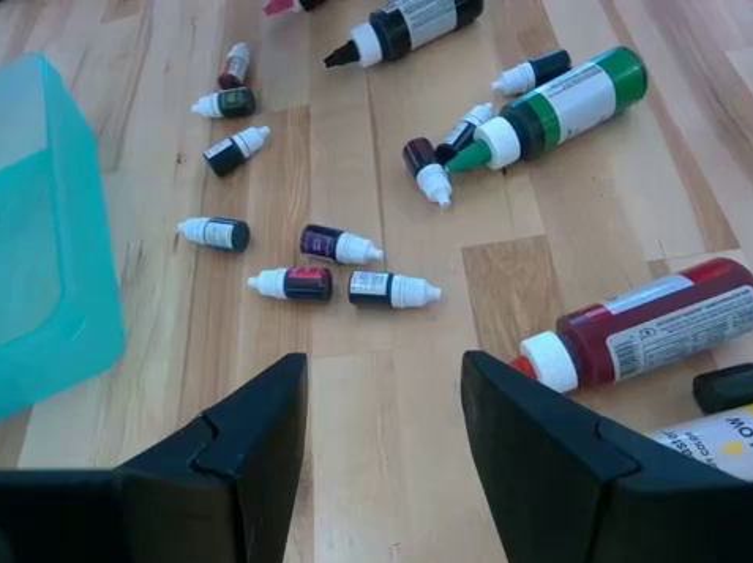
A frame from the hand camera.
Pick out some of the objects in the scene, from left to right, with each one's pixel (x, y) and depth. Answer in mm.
- black bottle: [232, 152]; 351 mm
- black bottle: [234, 235]; 313 mm
- small dropper bottle: [236, 67]; 397 mm
- small dropper bottle: [337, 245]; 290 mm
- small dropper bottle: [365, 287]; 271 mm
- small dropper bottle: [430, 175]; 299 mm
- small dropper bottle: [461, 134]; 304 mm
- small dropper bottle: [528, 76]; 321 mm
- green bottle: [586, 96]; 282 mm

